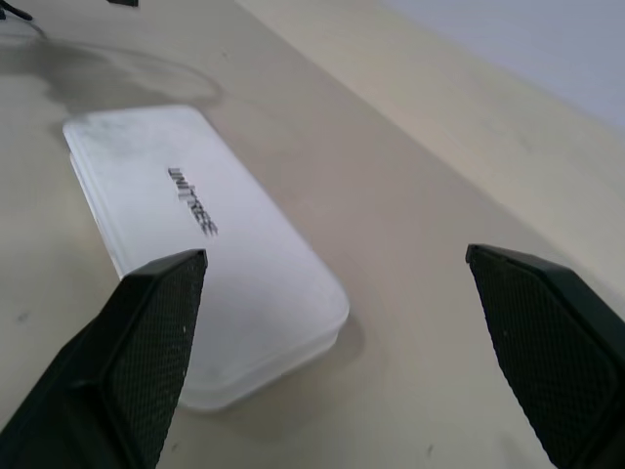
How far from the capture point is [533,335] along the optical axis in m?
0.074

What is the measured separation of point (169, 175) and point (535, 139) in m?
0.425

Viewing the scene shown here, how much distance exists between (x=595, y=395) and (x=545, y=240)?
28.2 centimetres

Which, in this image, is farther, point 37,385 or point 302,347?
point 302,347

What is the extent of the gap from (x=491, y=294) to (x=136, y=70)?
1.206 feet

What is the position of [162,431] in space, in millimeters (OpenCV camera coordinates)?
(-27, 37, 71)

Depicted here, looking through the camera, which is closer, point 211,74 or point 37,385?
point 37,385

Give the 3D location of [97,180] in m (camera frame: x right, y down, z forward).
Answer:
(-0.119, -0.030, 0.216)

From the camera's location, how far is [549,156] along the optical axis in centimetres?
42.3

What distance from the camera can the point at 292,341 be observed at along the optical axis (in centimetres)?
17.6

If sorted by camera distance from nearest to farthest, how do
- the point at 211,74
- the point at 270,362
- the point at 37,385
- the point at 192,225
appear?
1. the point at 37,385
2. the point at 270,362
3. the point at 192,225
4. the point at 211,74

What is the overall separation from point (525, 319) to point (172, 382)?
0.071 m

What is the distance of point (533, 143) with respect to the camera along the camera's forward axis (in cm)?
44.1

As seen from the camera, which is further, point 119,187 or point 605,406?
point 119,187

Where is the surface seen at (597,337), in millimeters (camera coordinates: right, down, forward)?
(46, 17, 61)

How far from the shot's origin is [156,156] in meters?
0.241

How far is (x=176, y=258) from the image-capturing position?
91 millimetres

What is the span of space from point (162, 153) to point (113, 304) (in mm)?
197

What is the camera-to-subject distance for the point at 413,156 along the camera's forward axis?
1.152 ft

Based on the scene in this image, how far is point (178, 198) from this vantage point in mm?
220

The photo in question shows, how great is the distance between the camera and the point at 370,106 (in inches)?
16.17

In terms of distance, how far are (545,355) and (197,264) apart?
0.078 m

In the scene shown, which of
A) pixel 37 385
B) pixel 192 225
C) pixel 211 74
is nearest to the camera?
pixel 37 385
